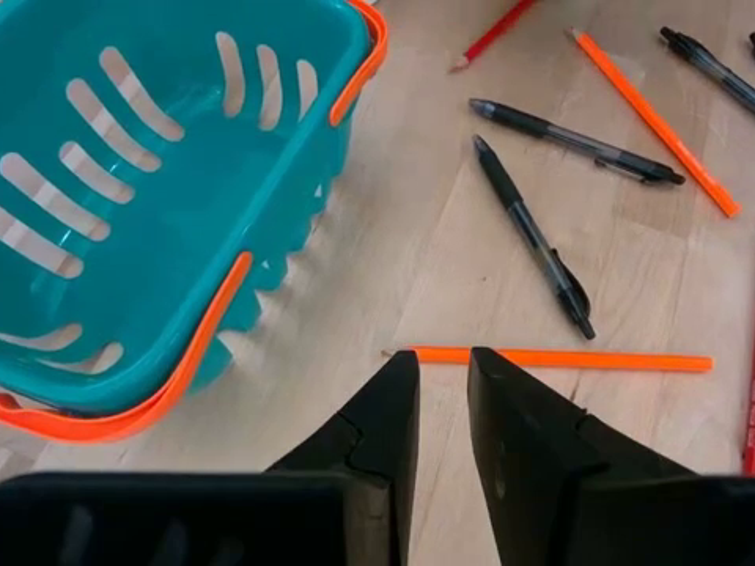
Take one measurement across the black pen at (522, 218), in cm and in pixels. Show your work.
Physical span ≈ 13.8 cm
Edge pixels: (473, 139), (595, 333)
Span in pixels = √((595 - 473)² + (333 - 139)²) = 229 px
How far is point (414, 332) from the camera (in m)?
0.28
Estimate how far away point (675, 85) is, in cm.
34.2
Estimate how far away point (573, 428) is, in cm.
6.9
